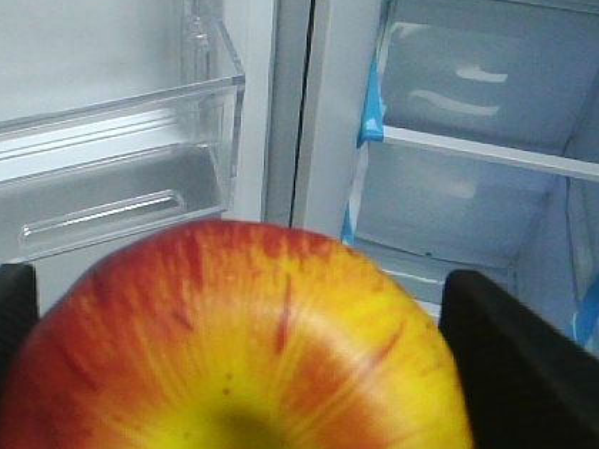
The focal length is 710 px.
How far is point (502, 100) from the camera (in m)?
1.000
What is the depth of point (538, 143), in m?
1.028
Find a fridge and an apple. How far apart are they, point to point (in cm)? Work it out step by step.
Fridge: pixel (405, 40), depth ≈ 98.0 cm
Apple: pixel (227, 364), depth ≈ 9.2 cm
Difference in the image plane ≈ 28.2 cm
Depth difference = 98.0 − 9.2 = 88.8 cm
Total distance = √(difference in the image plane² + depth difference²) = √(28.2² + 88.8²) = 93.2 cm
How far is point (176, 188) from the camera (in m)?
0.362
